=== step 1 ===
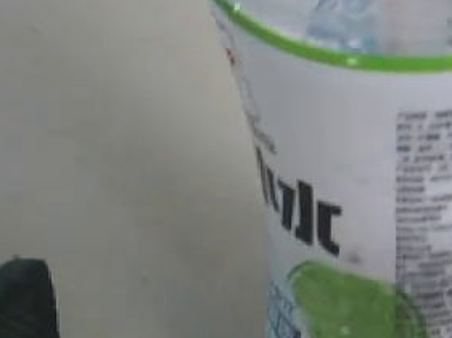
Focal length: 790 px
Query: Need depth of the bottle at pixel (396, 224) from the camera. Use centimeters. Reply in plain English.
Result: The camera is 14.1 cm from the bottle at pixel (396, 224).
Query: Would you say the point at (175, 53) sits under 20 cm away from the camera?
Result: nope
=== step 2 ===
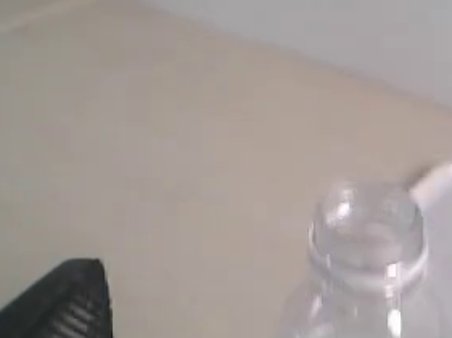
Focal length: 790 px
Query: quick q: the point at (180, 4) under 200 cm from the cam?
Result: yep
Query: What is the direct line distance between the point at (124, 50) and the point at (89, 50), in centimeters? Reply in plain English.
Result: I'd say 4.2 cm.
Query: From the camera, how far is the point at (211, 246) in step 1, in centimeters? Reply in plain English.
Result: I'd estimate 29.1 cm.
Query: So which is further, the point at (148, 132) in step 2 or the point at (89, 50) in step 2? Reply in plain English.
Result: The point at (89, 50) in step 2 is deeper.
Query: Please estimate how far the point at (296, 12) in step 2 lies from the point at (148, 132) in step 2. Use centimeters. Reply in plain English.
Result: Around 21.8 cm, point to point.
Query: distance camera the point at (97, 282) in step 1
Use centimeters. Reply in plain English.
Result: It's 28.7 cm away.
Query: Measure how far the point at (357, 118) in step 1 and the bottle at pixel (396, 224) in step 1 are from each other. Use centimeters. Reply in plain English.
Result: I'd say 2.7 cm.
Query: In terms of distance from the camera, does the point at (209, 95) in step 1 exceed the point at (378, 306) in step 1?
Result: yep
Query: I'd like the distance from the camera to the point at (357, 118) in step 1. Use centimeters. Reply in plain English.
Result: Around 12.4 cm.
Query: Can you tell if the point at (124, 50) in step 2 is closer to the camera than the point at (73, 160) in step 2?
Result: nope
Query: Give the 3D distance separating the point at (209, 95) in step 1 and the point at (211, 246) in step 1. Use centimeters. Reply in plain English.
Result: Estimated: 9.0 cm.
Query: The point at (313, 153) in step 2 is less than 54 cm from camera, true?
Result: nope
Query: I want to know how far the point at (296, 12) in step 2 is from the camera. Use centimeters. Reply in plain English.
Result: That's 86.9 cm.
